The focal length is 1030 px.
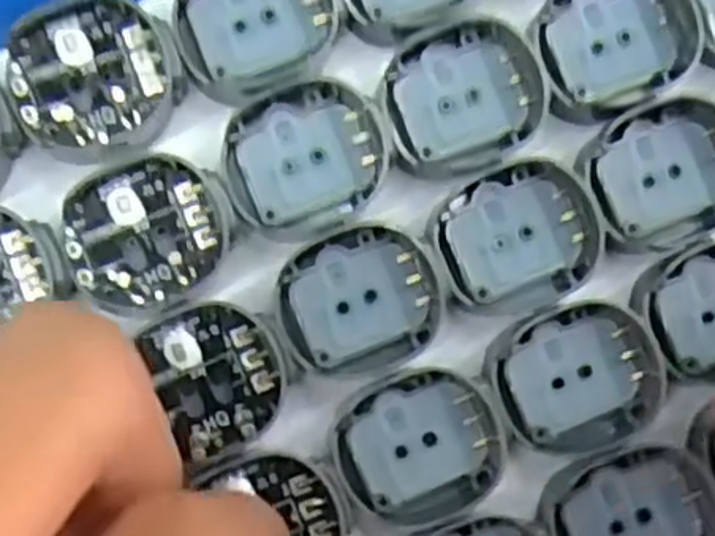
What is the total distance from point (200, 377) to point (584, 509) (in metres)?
0.070

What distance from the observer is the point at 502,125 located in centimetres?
18.4

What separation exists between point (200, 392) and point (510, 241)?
0.060 m

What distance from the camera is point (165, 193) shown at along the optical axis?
173 millimetres

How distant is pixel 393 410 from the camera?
0.578 feet

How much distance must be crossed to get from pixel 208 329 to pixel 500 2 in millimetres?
80

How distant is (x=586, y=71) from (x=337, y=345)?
6.6cm

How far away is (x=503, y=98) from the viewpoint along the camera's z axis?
0.185 metres

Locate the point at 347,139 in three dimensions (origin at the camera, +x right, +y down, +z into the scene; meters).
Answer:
(-0.002, -0.023, 0.181)

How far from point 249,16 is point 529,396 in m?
0.082

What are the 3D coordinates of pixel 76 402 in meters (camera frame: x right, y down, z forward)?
(-0.028, 0.014, 0.102)

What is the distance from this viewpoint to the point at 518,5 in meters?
0.190

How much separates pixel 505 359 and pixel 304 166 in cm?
4.9

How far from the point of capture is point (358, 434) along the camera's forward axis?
176 millimetres

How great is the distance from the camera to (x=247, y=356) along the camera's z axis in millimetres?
172

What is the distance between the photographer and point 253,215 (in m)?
0.176

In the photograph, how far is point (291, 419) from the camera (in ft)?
0.591

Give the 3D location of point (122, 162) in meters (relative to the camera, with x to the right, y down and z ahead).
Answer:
(-0.040, -0.018, 0.173)
